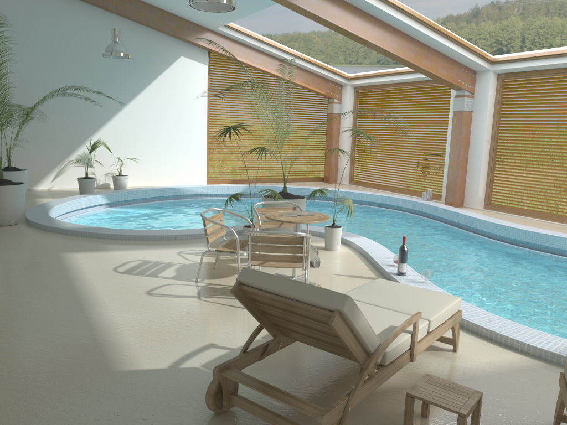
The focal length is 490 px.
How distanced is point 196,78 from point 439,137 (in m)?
6.58

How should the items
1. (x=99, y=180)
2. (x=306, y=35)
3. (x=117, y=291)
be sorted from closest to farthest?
(x=117, y=291)
(x=99, y=180)
(x=306, y=35)

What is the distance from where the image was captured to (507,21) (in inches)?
671

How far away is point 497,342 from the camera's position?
395 cm

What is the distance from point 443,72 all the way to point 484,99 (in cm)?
119

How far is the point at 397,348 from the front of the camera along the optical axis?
284 centimetres

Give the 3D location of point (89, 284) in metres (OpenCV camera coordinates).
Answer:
(-1.98, 0.73, 5.02)

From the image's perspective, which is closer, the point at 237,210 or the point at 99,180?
the point at 237,210

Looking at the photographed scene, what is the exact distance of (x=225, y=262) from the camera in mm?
6005

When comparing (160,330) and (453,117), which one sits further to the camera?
(453,117)

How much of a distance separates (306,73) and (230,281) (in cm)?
1051

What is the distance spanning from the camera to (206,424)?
272cm

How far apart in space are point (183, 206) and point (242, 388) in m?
8.91

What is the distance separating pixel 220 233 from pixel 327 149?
34.5 ft

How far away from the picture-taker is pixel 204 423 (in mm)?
2732

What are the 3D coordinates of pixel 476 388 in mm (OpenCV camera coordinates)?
(1265, 1153, 3219)

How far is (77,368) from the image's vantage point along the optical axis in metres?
3.28

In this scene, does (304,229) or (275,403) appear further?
(304,229)

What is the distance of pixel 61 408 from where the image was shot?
9.25 ft

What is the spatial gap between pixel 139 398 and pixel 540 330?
3.95 metres

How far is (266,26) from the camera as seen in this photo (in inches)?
799

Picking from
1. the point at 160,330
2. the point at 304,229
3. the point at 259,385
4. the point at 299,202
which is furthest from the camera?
the point at 304,229

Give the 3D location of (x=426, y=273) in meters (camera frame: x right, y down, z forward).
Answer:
(1.50, 0.64, 5.16)
